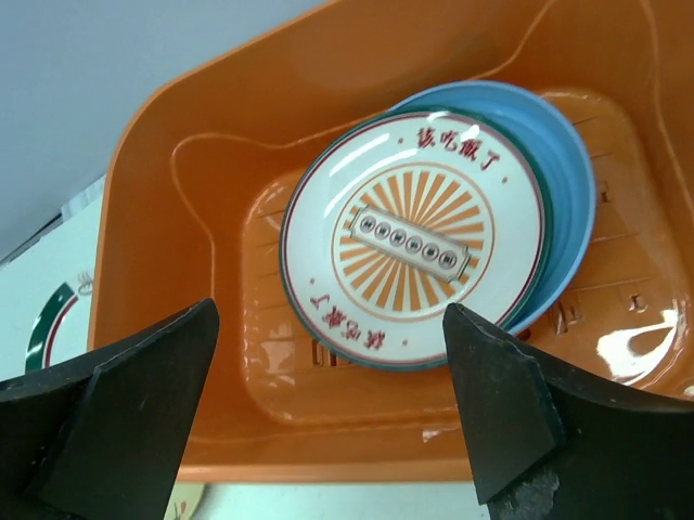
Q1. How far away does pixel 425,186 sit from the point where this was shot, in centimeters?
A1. 32 centimeters.

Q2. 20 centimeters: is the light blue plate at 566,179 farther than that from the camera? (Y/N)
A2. Y.

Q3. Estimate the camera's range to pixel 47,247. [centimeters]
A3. 64 centimeters.

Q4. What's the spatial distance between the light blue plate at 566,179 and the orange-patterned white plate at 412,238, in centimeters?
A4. 11 centimeters.

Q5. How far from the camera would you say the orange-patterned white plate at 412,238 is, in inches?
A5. 12 inches.

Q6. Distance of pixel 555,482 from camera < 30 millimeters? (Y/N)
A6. N.

